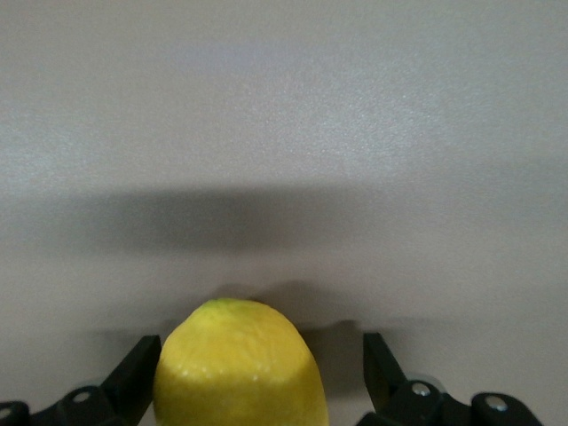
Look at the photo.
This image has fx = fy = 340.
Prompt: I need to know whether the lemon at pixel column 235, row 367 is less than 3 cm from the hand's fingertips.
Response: No

